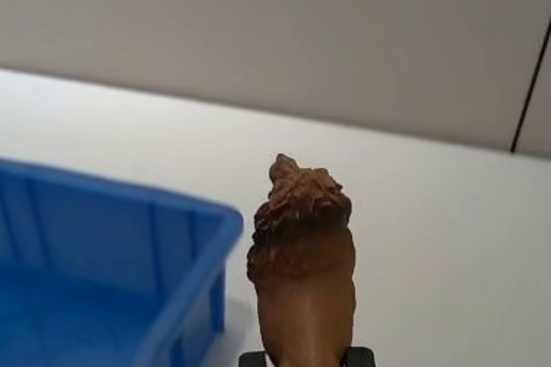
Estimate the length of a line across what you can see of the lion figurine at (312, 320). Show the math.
Physical span ≈ 2.7 cm
Endpoints: (259, 320), (352, 320)
Apparent span = 352 − 259 = 93 px
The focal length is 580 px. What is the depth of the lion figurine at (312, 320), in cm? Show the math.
Depth = focal length × physical span ÷ apparent span = 580 × 2.7 ÷ 93 = 16.8 cm
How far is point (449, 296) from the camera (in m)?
0.369
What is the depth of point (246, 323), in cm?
33.6
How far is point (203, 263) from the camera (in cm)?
26.8
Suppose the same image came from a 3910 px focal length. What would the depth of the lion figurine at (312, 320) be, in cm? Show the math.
Depth = focal length × physical span ÷ apparent span = 3910 × 2.7 ÷ 93 = 113.5 cm
